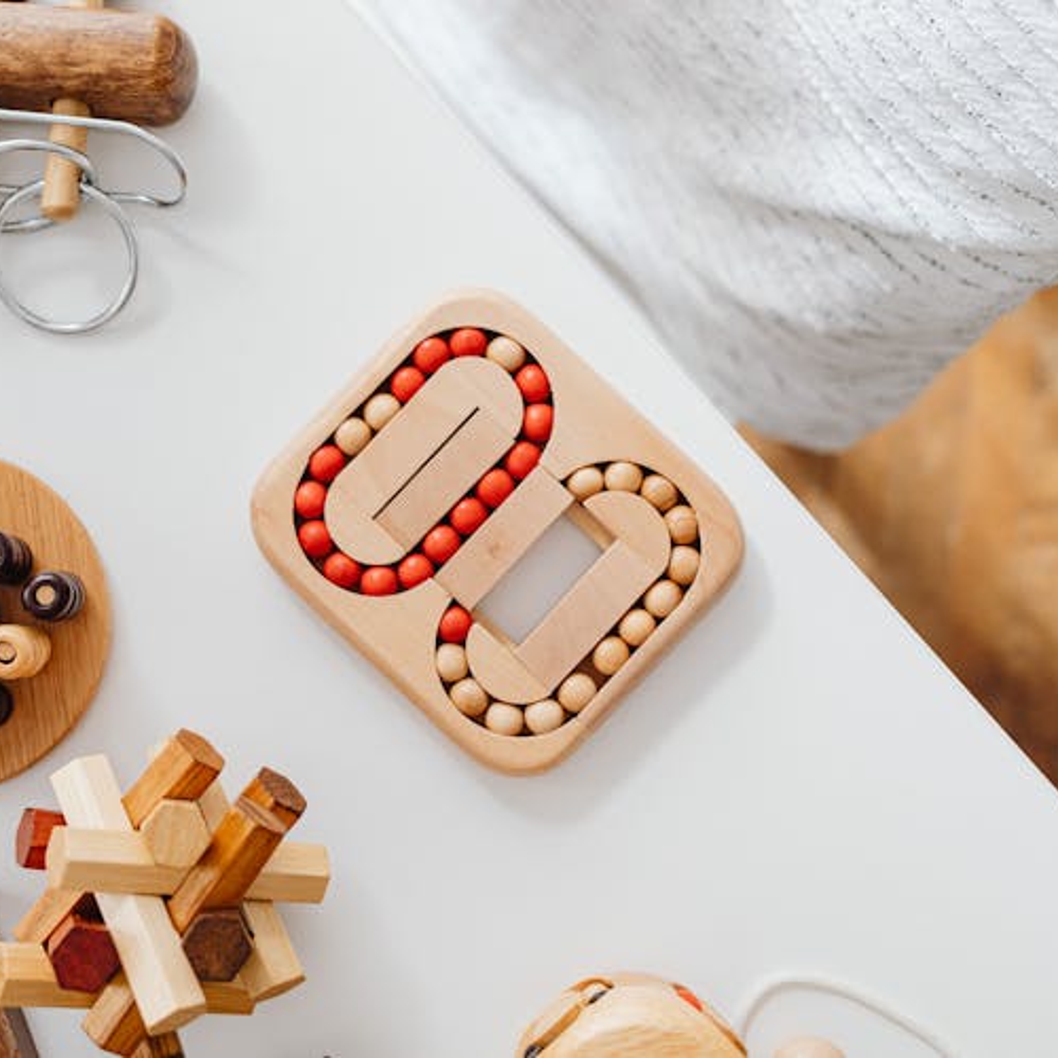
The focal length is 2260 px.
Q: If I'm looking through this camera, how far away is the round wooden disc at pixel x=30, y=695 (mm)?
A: 650 millimeters.
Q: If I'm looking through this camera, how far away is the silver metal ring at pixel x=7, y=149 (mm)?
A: 612 millimeters.
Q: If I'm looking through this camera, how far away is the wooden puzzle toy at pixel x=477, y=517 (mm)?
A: 633 millimeters.
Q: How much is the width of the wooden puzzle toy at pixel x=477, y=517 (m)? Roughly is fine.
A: 0.10 meters.
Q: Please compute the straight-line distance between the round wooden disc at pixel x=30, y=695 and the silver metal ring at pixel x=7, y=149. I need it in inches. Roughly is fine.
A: 6 inches.
